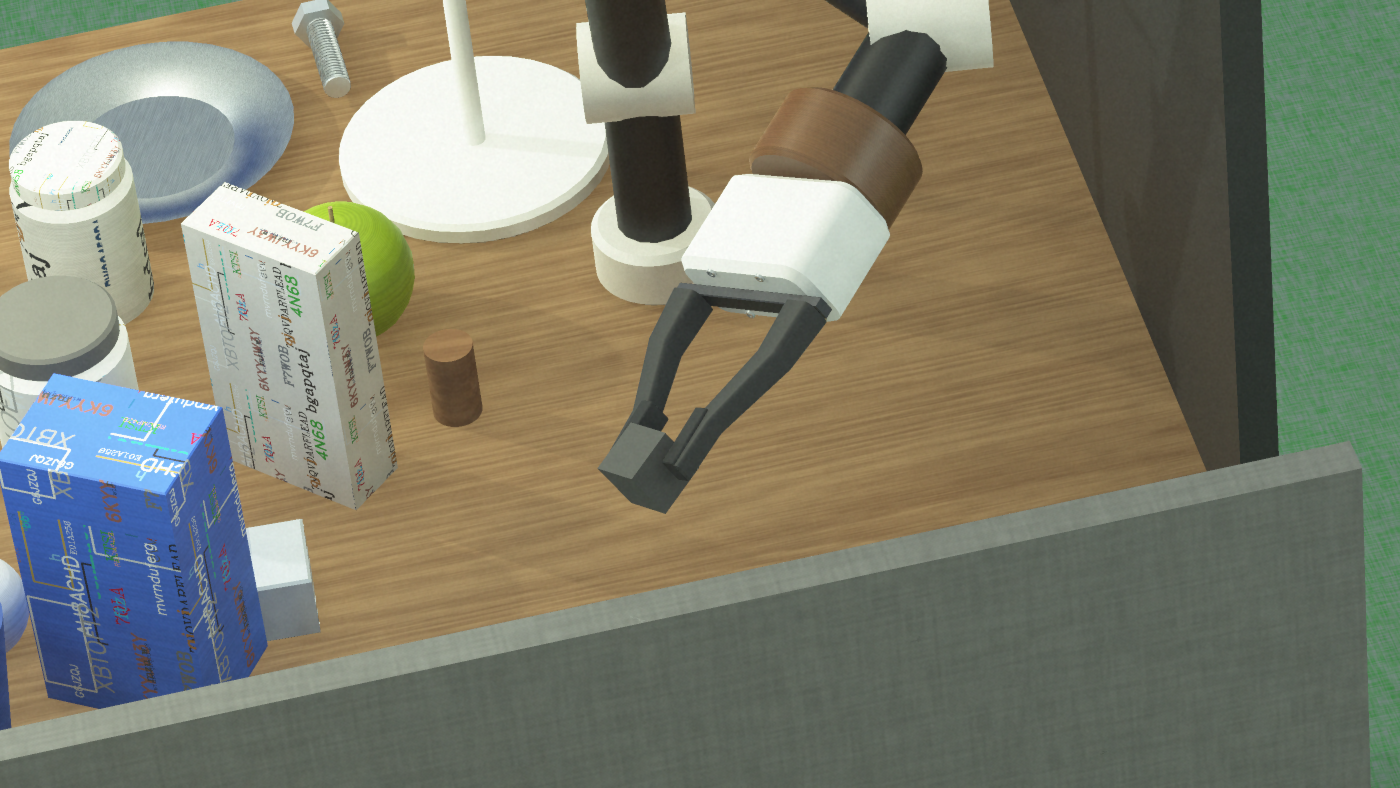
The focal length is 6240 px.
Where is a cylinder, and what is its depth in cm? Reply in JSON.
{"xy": [452, 377], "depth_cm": 326.9}
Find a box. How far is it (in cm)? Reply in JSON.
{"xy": [130, 544], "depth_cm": 306.0}
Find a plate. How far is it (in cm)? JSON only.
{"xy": [174, 118], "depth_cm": 350.2}
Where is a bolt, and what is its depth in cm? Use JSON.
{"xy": [323, 43], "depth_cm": 351.6}
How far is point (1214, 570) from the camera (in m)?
2.94
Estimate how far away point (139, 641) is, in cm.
310.7
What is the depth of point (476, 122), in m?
3.43
